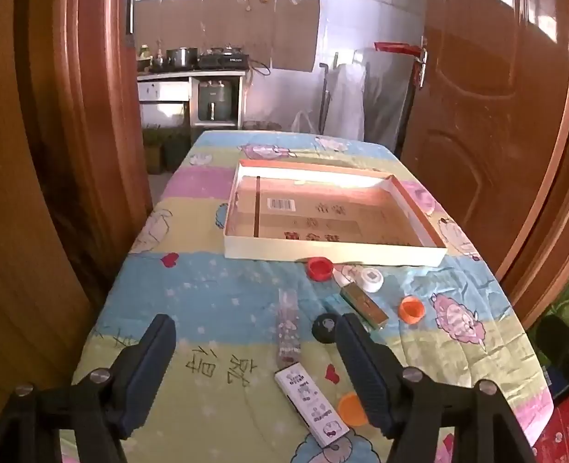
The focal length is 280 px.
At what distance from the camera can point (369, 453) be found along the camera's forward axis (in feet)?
0.54

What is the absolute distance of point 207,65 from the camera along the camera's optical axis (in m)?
1.47

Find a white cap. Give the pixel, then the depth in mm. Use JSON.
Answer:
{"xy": [371, 279], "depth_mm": 313}

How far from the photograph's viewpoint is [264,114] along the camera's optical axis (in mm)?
2139

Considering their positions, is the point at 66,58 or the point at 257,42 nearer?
the point at 66,58

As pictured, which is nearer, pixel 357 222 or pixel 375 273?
pixel 375 273

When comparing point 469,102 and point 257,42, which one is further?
point 257,42

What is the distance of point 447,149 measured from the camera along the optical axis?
2.880ft

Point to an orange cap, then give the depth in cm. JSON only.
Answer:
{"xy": [411, 310], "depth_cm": 28.4}

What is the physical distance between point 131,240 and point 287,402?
28.4cm

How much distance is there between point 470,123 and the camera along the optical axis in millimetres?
724

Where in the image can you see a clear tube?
(288, 327)

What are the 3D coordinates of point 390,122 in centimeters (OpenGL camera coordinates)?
(65.1, 65.8, -153.7)

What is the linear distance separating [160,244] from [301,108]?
2.09 m

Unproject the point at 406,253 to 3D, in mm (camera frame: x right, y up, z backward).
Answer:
(158, -26, -340)

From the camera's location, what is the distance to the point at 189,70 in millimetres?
1472

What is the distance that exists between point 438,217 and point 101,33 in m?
0.59

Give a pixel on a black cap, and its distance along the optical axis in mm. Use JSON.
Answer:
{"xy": [325, 328], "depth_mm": 255}

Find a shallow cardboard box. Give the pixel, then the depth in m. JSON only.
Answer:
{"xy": [334, 254], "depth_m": 0.336}

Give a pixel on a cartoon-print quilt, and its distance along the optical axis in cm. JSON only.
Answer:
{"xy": [214, 290], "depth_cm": 28.7}

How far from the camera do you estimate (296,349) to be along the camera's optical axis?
0.742ft

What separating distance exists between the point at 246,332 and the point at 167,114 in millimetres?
1957

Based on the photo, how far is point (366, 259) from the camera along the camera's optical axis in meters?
0.34
